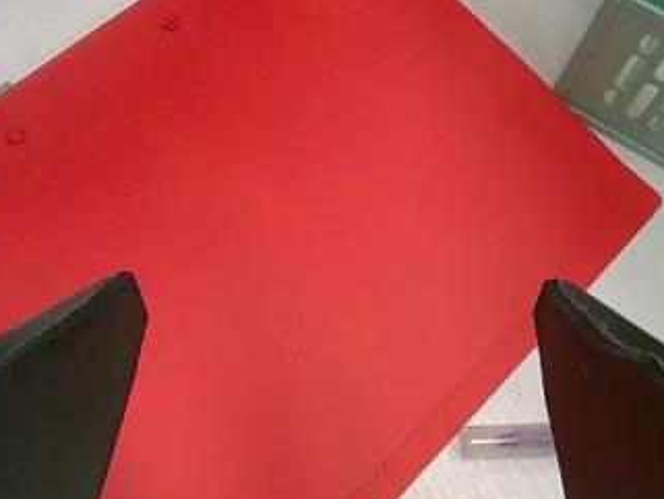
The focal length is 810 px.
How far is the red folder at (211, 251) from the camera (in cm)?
35.4
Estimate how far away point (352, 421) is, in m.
0.329
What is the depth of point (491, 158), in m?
0.379
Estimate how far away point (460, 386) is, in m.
0.340
